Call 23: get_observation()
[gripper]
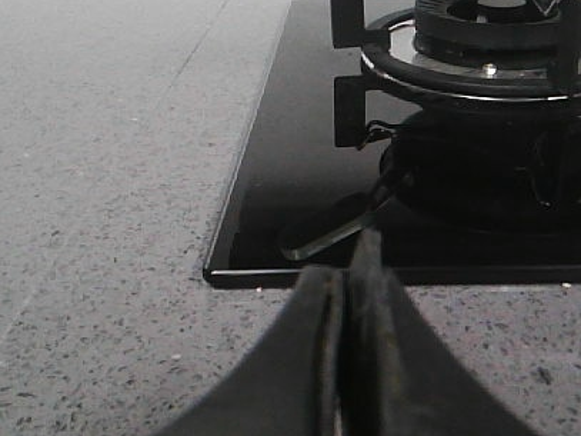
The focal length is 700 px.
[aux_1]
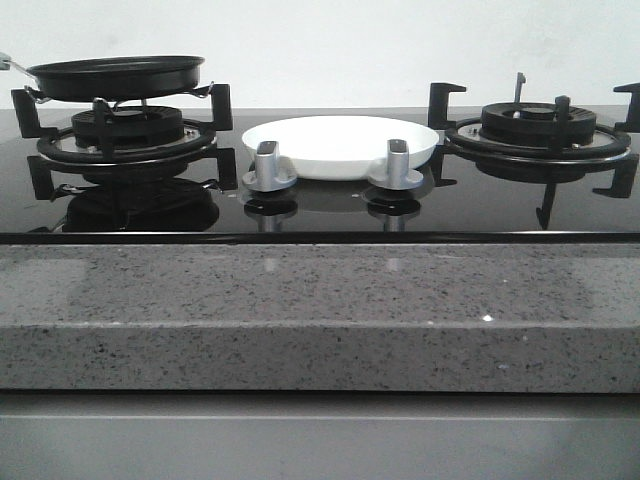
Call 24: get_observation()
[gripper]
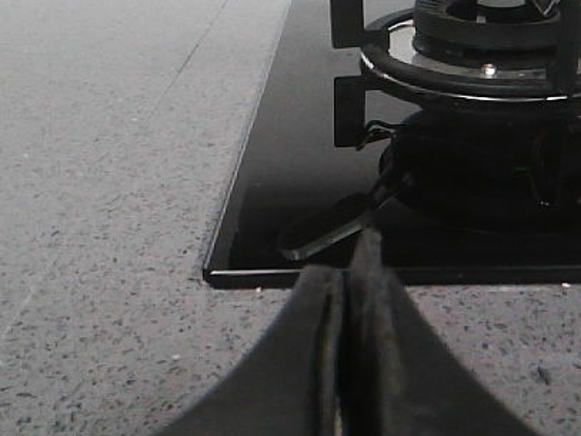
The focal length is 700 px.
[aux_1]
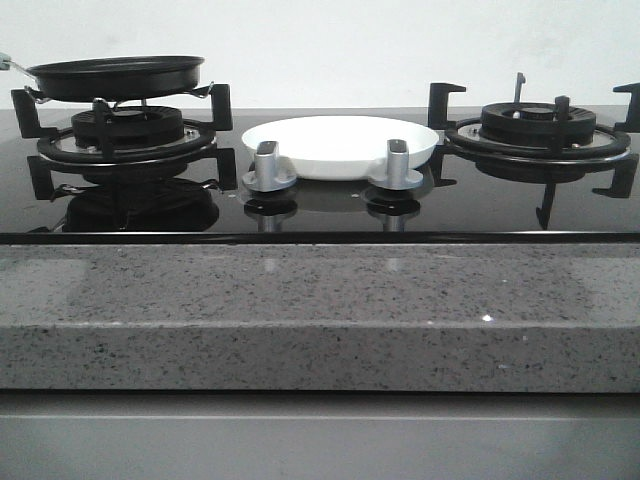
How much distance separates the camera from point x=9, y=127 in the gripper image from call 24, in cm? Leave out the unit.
39.1
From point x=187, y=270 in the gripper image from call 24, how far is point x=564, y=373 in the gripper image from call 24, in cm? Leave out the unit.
13.3
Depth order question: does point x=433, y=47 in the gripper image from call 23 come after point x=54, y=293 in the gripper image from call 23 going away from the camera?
Yes.
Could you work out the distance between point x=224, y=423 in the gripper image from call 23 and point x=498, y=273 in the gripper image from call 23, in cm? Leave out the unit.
19.3
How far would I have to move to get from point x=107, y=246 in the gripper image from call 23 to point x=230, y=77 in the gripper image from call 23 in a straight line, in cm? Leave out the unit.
19.3
